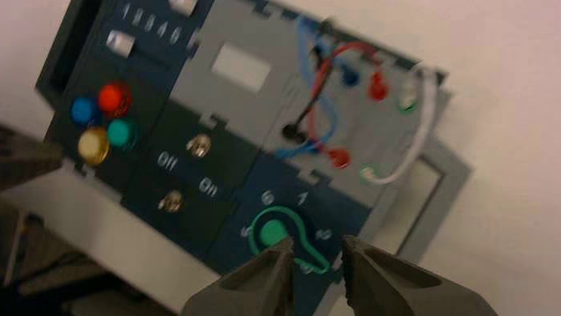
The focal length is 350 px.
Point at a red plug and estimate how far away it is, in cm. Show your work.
Position in the image: (378, 89)
Endpoints: (376, 99), (381, 74)
Size in pixels = sqrt((381 - 376)^2 + (99 - 74)^2) = 25 px
Physical size: about 1.9 cm
Distance from the camera = focal length * physical size / size in pixels = 350 * 1.9 / 25 = 26.6 cm
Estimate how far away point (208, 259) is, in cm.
28.4
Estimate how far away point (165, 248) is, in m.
0.399
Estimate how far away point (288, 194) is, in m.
0.268
